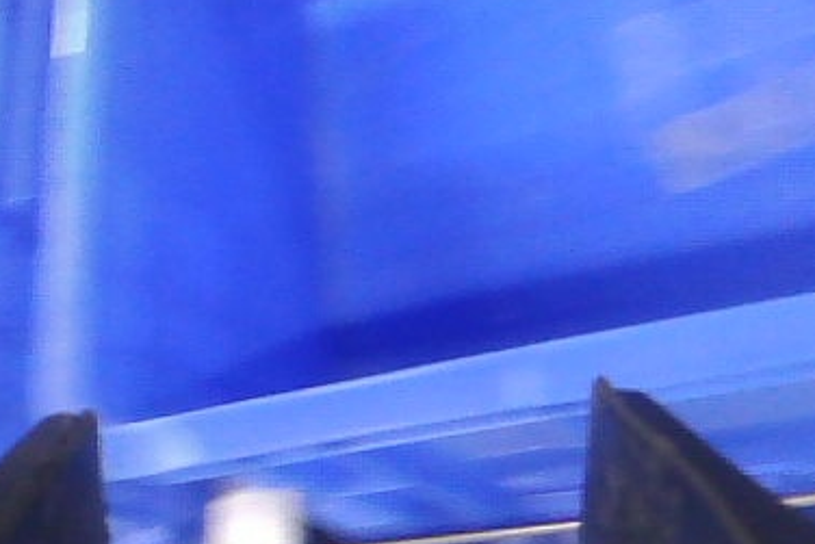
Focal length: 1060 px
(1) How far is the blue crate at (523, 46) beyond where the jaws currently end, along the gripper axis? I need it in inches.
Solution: 15.1 in
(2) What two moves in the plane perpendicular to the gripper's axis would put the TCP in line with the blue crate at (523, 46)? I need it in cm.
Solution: right by 8.7 cm and down by 3.9 cm
